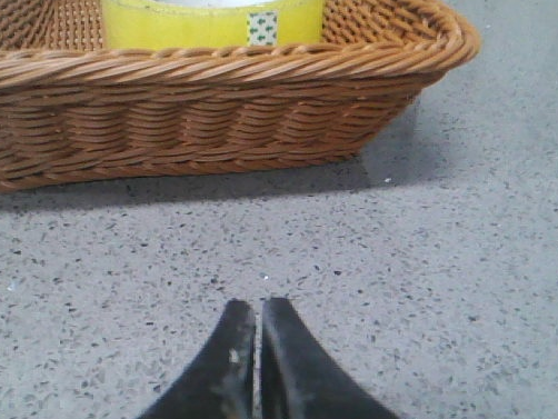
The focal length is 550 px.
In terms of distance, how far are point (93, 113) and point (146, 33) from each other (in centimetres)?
5.9

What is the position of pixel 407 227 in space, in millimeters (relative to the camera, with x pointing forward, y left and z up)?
(225, -52, -7)

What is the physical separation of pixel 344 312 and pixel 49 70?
12.3 cm

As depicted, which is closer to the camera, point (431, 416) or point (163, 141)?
point (431, 416)

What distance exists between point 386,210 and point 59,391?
0.470 ft

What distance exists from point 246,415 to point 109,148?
0.545 ft

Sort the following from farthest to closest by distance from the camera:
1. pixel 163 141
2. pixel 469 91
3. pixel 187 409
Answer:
1. pixel 469 91
2. pixel 163 141
3. pixel 187 409

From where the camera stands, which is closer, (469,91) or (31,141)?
(31,141)

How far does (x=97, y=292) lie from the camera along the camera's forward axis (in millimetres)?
184

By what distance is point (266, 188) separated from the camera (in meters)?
0.24

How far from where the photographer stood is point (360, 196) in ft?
0.79

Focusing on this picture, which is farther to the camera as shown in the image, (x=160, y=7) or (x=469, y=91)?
(x=469, y=91)

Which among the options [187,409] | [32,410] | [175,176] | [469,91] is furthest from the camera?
[469,91]

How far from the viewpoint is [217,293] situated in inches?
7.37

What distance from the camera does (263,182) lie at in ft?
0.81

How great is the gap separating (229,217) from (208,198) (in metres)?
0.02

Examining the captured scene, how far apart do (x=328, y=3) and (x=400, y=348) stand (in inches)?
9.57

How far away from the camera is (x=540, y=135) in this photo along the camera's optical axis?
0.980 feet

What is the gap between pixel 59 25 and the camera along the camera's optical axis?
1.236ft

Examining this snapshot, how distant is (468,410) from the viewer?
157 mm

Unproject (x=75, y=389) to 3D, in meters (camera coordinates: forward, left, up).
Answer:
(0.153, 0.057, -0.051)

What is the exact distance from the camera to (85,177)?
22.9 centimetres

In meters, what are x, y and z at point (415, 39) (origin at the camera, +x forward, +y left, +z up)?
(0.251, -0.061, 0.077)
